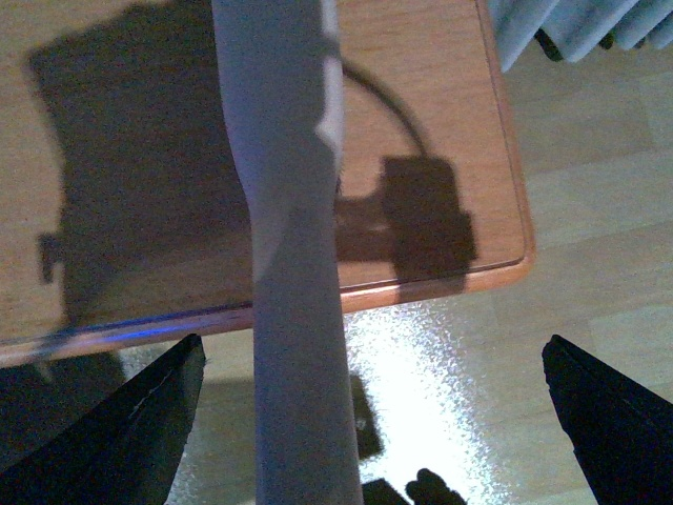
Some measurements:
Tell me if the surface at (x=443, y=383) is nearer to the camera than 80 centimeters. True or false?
true
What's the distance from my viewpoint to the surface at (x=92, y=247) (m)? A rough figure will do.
~0.17 meters
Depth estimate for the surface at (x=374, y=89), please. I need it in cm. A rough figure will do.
~18 centimeters
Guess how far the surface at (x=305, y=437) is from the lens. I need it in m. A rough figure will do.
~0.10 meters
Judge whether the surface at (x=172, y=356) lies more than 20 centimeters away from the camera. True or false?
false
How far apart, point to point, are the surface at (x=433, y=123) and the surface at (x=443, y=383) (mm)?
~564 millimeters
